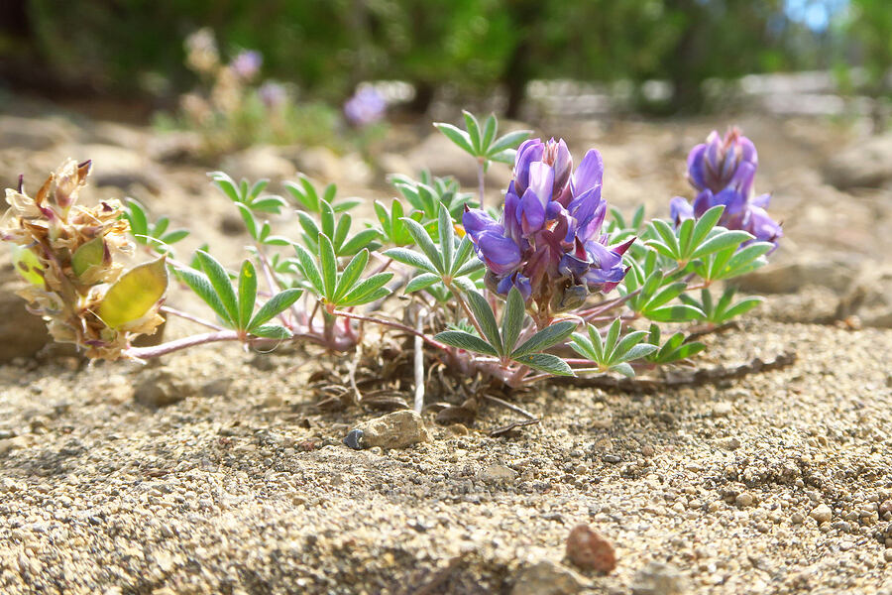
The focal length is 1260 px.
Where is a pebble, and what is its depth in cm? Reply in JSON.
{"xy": [393, 430], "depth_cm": 22.3}
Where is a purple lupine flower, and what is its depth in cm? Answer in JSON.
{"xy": [549, 230], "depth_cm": 20.3}
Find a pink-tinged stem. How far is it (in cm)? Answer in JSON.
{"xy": [391, 325], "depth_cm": 22.5}
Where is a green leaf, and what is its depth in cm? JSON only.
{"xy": [220, 284], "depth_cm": 21.8}
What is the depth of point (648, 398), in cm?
25.1
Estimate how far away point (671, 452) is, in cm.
22.6
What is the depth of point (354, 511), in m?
0.201
